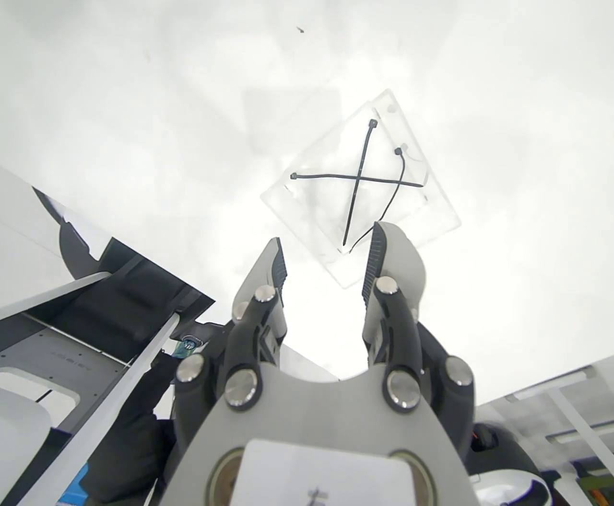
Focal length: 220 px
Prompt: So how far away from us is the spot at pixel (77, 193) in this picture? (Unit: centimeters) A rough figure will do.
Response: Its depth is about 18 centimeters.

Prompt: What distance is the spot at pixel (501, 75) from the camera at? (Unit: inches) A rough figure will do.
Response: The depth is 5 inches.

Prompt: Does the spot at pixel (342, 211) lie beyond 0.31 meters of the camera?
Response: no

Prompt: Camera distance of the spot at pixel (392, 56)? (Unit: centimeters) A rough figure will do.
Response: It's 13 centimeters away.

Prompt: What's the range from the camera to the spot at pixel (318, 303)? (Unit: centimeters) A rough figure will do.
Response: I'd estimate 23 centimeters.

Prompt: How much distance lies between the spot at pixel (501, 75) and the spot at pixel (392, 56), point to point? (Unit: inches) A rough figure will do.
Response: Estimated: 3 inches.

